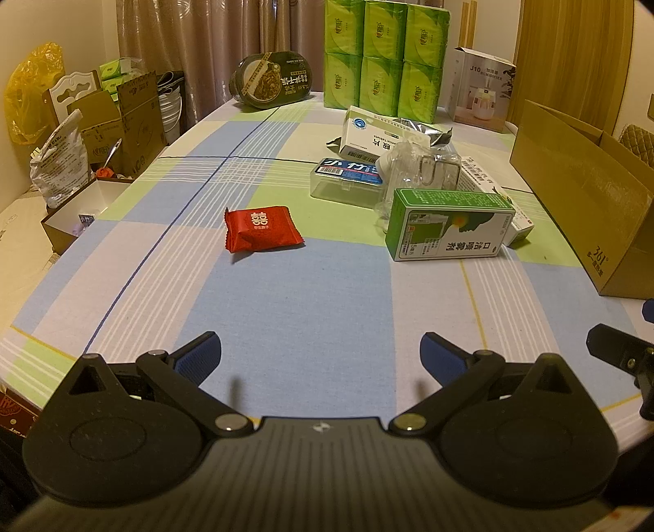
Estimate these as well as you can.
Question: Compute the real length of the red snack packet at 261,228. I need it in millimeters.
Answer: ~60 mm

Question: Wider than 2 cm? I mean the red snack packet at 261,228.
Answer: yes

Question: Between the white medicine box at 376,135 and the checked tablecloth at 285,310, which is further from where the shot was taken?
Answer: the white medicine box

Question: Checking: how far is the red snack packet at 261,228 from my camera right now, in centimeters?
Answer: ~25.5 cm

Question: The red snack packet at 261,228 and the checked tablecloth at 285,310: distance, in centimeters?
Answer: ~7.8 cm

